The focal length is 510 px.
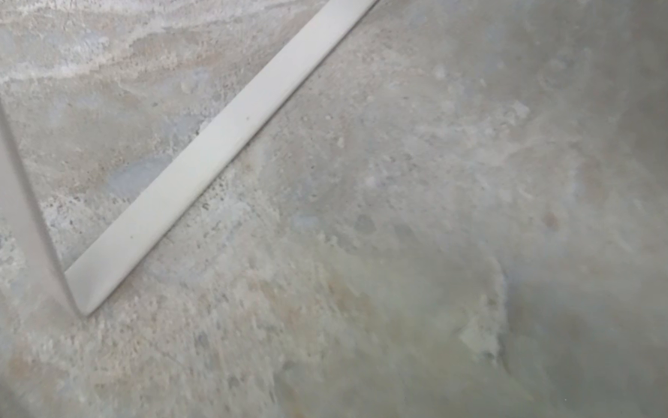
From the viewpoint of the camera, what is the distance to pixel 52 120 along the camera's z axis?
0.131m

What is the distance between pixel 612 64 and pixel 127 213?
15.6cm

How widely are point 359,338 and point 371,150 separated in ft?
0.172

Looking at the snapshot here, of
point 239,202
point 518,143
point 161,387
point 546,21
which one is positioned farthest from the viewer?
point 546,21

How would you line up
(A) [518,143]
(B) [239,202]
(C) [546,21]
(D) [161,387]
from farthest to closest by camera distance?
(C) [546,21], (A) [518,143], (B) [239,202], (D) [161,387]

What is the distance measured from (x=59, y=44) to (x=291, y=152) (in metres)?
0.083

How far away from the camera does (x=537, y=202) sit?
0.159 metres

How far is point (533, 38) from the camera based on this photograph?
195 mm

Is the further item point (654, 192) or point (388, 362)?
point (654, 192)

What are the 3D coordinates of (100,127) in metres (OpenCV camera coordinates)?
(-0.066, -0.022, 0.134)

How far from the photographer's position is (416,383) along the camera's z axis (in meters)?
0.123

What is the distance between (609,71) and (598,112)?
0.73 inches

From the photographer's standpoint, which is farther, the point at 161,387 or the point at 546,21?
the point at 546,21

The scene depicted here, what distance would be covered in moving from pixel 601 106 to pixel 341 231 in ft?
0.300

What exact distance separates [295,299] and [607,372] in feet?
0.219

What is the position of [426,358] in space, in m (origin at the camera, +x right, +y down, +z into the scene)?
(0.018, 0.031, 0.127)

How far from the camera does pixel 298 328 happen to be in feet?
0.399

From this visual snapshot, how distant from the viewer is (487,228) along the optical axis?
150mm

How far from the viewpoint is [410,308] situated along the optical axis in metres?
0.132

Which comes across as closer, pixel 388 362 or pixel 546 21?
pixel 388 362

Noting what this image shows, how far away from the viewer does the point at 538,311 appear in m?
0.141

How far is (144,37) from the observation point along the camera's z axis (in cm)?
15.7

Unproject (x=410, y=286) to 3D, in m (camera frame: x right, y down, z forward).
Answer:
(0.016, 0.017, 0.135)
